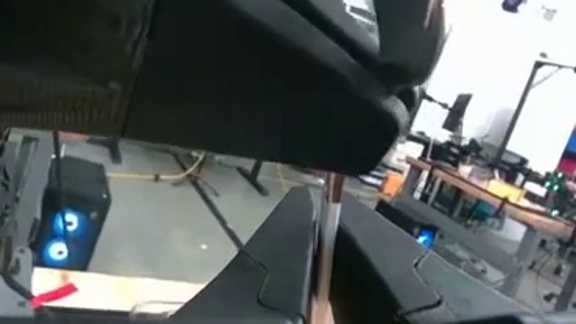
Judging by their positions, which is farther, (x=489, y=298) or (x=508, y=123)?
(x=508, y=123)

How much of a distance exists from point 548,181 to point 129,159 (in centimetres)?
316.0

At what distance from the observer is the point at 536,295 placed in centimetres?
346.3

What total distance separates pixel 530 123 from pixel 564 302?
149.0 centimetres

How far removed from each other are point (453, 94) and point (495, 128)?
600 millimetres

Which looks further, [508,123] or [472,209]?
[508,123]

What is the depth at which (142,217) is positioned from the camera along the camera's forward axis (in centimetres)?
320.7

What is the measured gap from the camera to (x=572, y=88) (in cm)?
406.8

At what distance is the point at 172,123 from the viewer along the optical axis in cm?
7.3

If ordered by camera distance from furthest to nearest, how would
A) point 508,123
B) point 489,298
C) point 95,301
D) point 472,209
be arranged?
point 508,123 > point 472,209 > point 95,301 > point 489,298

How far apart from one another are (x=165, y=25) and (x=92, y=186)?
2.12 metres

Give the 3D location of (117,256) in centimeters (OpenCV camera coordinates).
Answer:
(-86.1, 47.2, 257.4)

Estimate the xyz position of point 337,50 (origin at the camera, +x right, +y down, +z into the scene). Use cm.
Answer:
(0.7, -1.5, 6.9)

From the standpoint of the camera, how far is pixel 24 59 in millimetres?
70

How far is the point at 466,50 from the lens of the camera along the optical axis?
16.721ft

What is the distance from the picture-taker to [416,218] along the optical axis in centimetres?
363.8

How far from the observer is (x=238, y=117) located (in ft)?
0.23

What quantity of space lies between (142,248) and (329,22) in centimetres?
287.4

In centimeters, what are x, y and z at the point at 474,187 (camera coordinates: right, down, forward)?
(122.0, 16.4, 336.1)

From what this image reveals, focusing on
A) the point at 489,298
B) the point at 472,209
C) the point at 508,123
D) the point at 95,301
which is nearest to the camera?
the point at 489,298

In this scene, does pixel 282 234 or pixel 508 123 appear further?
pixel 508 123

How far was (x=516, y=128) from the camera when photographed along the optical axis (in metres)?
4.19

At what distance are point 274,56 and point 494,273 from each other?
12.983 feet
